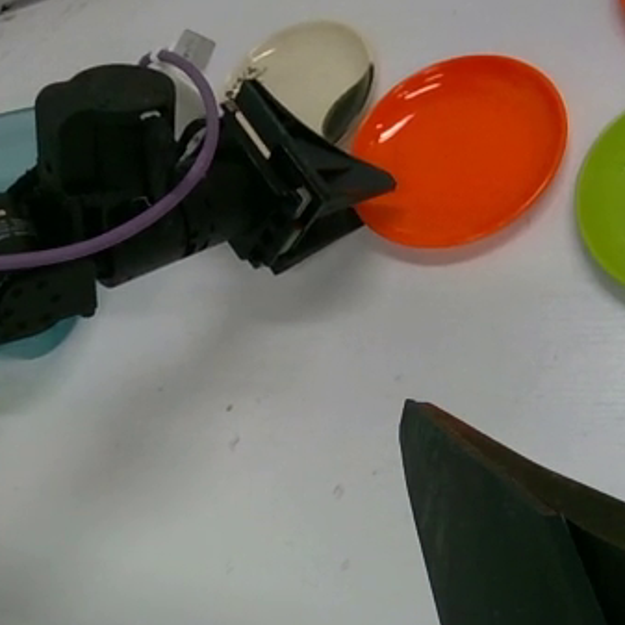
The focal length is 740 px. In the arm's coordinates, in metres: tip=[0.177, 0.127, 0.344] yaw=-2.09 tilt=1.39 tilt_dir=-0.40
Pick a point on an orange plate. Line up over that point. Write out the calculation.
Orange plate: at (470, 136)
Where the gripper would land: (532, 593)
Error right in the image ≈ 0.020 m (measured parallel to the ground, though from here the point appears left of the landing spot)
Error up in the image ≈ 0.299 m
Image right, in the arm's axes = (cos(yaw), sin(yaw)) = (cos(-2.09), sin(-2.09)) = (-0.496, -0.868)
Image up, in the arm's axes = (-sin(yaw), cos(yaw)) = (0.868, -0.496)
Move = error right · image right + error up · image up = 0.020 · (-0.496, -0.868) + 0.299 · (0.868, -0.496) = (0.250, -0.166) m
Target = tip + move = (0.177, 0.127) + (0.250, -0.166) = (0.427, -0.039) m
Distance to move = √(0.250² + (-0.166)²) = 0.300 m
Lined up before moving (within 0.02 m)? 0.300 ≥ 0.02, so no
